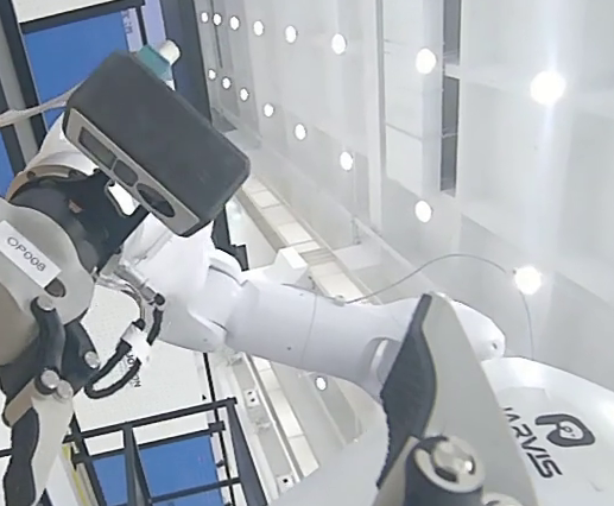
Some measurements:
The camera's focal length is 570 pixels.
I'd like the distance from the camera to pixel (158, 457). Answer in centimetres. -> Pixel (158, 457) has a depth from the camera of 331.2 centimetres.
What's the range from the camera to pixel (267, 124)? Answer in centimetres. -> From the viewpoint of this photo, pixel (267, 124) is 696.3 centimetres away.
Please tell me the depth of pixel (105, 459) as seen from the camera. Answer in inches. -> Pixel (105, 459) sits 131.2 inches from the camera.
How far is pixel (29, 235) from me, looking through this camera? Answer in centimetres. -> From the viewpoint of this photo, pixel (29, 235) is 23.9 centimetres away.
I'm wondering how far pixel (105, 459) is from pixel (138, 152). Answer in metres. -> The 3D distance between pixel (138, 152) and pixel (105, 459) comes to 3.601 metres.
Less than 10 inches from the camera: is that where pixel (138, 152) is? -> Yes
